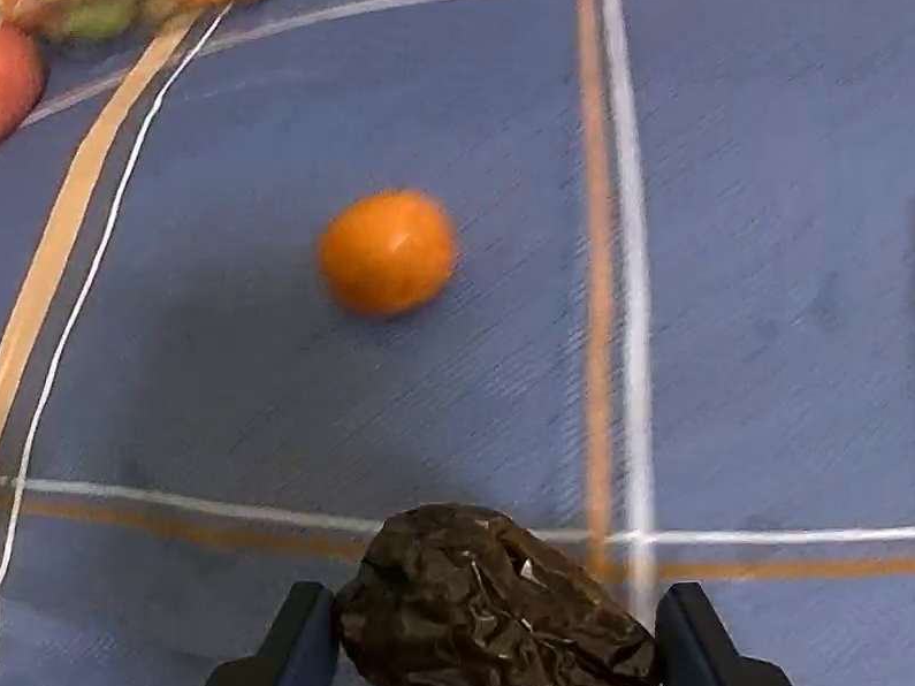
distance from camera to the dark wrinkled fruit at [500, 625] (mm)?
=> It's about 104 mm away.
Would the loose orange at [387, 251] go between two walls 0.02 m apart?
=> No
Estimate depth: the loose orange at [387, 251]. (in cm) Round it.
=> Close to 17 cm.
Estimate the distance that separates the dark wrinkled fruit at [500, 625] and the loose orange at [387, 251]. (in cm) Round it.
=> The distance is about 10 cm.
